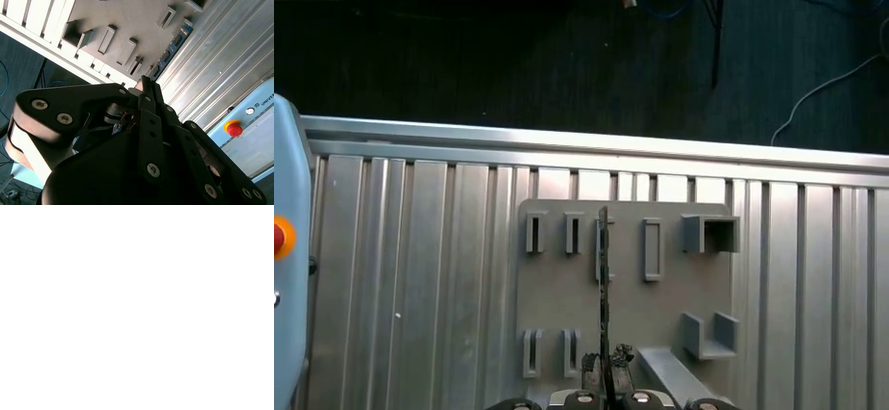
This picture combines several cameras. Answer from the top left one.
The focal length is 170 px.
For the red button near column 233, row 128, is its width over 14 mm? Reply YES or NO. YES
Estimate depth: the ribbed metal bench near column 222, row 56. roughly 340 mm
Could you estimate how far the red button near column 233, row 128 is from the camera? roughly 357 mm
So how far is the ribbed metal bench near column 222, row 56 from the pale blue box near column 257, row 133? roughly 201 mm
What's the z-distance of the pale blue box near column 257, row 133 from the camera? roughly 388 mm
